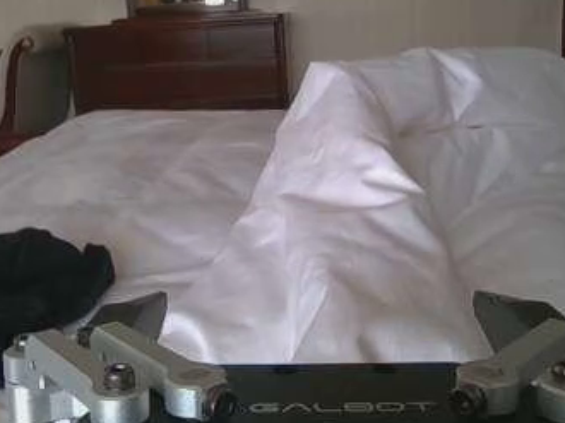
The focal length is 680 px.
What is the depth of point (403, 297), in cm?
34.8
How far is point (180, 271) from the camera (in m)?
0.84
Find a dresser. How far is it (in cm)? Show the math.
Position in the image: (201, 60)
Edges: (71, 64), (287, 60)
Span in the image = √((287 − 71)² + (64 − 60)²) = 216 px
Physical span ≈ 113.5 cm
Depth = focal length × physical span / span in the image = 680 × 113.5 / 216 = 357.3 cm
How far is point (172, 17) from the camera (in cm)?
352.8
